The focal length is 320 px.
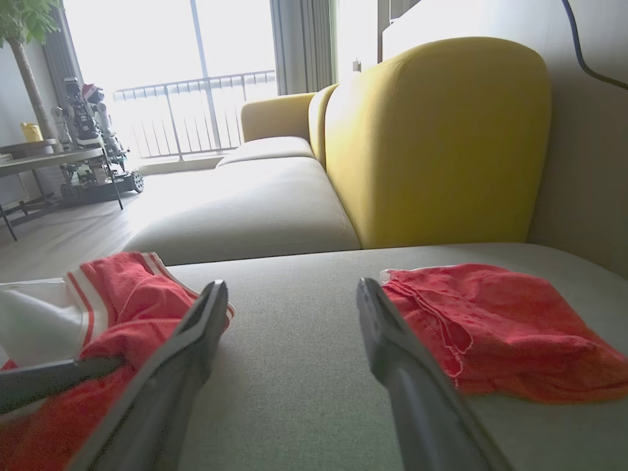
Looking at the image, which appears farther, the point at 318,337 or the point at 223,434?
the point at 318,337

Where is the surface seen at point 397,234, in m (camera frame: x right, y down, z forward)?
(0.166, 0.000, 0.668)

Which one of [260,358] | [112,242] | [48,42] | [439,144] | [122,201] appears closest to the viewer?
[260,358]

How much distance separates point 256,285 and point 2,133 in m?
3.701

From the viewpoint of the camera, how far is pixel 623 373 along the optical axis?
0.239 m

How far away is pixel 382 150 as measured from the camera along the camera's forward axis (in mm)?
634

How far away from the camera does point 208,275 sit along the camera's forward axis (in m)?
0.468

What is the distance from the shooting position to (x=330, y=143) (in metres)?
1.378

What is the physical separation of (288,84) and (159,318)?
3817mm

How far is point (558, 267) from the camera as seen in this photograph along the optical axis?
0.458 m

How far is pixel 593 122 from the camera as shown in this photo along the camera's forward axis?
0.527 metres

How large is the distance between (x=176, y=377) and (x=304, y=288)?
13.41 inches

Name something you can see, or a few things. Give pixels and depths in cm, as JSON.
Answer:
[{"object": "garment", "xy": [129, 308], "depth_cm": 24.0}]

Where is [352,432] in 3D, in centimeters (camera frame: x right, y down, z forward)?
(2.9, 14.3, 22.7)

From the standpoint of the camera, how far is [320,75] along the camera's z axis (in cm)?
361.7

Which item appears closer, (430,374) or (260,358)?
(430,374)

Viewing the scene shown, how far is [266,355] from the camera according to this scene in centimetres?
29.6

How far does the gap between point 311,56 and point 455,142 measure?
135.01 inches
